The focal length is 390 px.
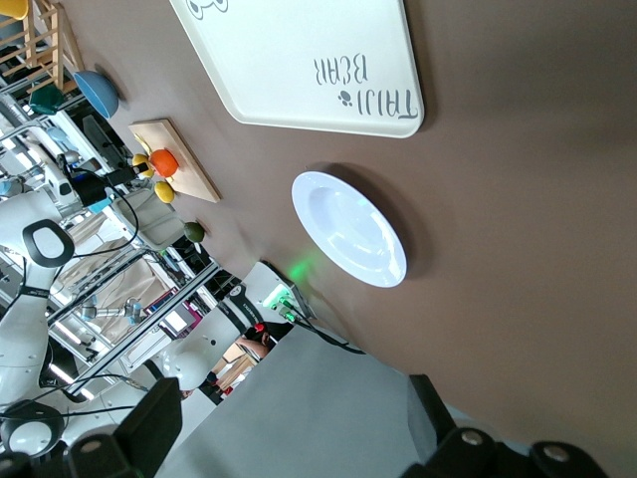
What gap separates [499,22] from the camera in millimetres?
276

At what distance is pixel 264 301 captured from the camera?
107.6 cm

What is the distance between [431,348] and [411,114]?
48.7 cm

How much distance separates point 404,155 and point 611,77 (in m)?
0.208

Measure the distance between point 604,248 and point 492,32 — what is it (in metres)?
0.209

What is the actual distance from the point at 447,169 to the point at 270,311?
2.596 ft

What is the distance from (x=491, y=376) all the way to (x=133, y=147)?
4.225 ft

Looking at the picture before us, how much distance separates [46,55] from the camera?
1086 millimetres

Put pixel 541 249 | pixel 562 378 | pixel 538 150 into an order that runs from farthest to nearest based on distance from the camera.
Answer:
pixel 562 378 → pixel 541 249 → pixel 538 150

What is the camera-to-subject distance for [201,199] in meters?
1.175

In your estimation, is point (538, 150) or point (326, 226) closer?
point (538, 150)

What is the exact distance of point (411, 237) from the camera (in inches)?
20.94

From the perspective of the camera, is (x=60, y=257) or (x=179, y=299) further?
(x=179, y=299)

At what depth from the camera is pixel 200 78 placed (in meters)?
0.653

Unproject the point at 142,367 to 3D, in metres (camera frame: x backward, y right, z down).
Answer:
(-1.011, -0.470, 0.337)

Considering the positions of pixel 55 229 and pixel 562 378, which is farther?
pixel 55 229

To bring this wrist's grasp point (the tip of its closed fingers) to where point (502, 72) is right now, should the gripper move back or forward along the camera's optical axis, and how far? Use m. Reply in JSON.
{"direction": "forward", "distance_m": 0.134}

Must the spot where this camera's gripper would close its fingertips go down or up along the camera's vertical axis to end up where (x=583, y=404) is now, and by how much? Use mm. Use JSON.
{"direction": "down", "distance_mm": 158}

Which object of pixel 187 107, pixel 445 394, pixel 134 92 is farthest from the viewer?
pixel 134 92

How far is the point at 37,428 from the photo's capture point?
79.0 cm

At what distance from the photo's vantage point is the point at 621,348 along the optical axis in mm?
396

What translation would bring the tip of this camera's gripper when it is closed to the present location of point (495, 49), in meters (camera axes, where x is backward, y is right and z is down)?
(-0.127, 0.143, -0.205)

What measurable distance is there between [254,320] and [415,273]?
613mm

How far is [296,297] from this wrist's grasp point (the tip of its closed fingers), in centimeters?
94.8

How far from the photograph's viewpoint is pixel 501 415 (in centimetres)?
70.2

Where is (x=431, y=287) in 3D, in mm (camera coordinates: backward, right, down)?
(-581, 167, 71)

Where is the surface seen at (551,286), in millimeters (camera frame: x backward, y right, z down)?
(-407, 246, 49)
